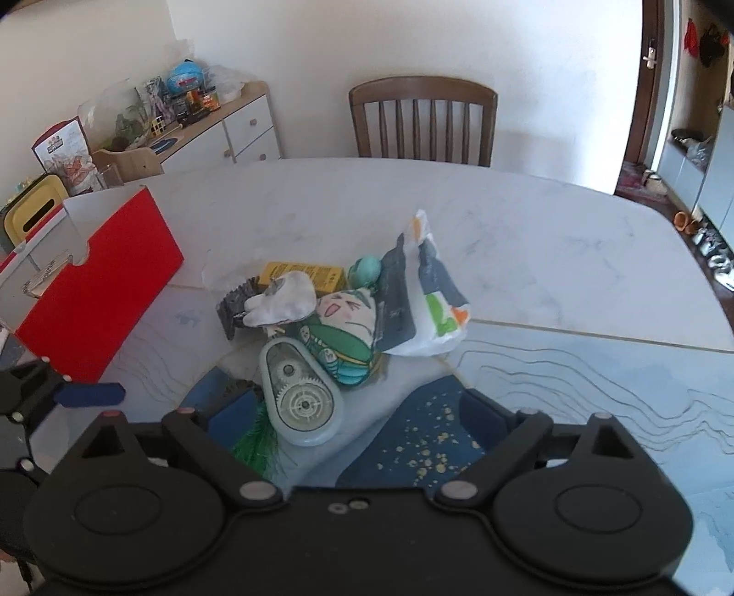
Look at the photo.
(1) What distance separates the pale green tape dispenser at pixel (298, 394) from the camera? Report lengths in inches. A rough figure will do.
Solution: That's 9 inches.
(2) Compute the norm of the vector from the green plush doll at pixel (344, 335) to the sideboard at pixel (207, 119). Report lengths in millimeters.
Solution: That's roughly 939 millimeters.
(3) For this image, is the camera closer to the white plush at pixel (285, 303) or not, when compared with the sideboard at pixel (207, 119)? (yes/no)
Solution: Yes
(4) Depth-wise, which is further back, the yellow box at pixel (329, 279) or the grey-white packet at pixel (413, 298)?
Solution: It's the yellow box.
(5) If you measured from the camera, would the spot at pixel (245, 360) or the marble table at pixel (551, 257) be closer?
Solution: I'd say the spot at pixel (245, 360).
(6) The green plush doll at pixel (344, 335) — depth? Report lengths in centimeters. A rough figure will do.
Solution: Its depth is about 23 centimeters.
